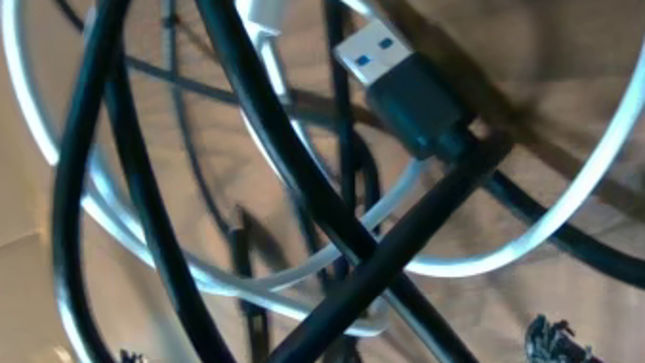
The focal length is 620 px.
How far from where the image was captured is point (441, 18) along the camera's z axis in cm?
12.1

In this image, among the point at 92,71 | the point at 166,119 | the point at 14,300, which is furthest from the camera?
the point at 14,300

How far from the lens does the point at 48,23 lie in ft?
1.361

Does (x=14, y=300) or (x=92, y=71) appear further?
(x=14, y=300)

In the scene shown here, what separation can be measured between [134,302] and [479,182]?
1.532ft

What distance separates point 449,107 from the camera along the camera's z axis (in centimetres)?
11.7

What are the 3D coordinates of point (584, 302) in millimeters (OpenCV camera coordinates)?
(50, 23, 117)

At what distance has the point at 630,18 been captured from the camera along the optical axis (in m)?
0.091

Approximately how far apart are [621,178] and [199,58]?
16.0cm

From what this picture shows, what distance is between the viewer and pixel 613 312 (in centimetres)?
11.2

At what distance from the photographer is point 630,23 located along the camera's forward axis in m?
0.091

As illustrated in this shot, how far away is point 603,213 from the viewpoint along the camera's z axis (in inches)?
4.18

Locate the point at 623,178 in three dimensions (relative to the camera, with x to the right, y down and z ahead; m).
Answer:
(0.049, -0.001, 0.101)

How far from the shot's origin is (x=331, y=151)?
17.2cm

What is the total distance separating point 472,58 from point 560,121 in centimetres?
2.1

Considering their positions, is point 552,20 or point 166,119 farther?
point 166,119

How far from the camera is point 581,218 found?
11.1 cm

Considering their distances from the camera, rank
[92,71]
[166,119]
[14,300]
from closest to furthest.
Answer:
[92,71]
[166,119]
[14,300]

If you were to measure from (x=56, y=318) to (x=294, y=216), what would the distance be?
0.856 metres

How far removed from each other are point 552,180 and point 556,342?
0.033 meters

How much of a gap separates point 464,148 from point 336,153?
0.058 metres

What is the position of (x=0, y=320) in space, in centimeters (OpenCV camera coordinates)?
(-46.9, 20.1, 89.9)
